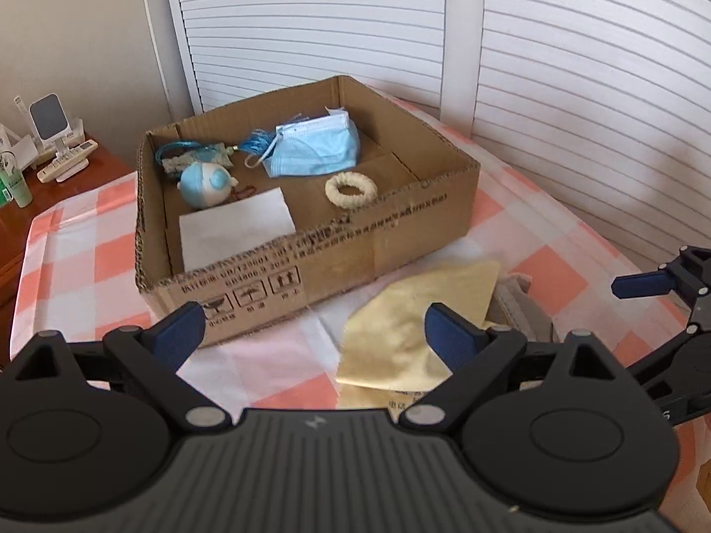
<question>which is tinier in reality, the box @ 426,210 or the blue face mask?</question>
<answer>The blue face mask.</answer>
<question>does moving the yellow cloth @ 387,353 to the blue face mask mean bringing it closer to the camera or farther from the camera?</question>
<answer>Farther.</answer>
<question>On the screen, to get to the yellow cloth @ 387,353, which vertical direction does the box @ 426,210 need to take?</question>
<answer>Down.</answer>
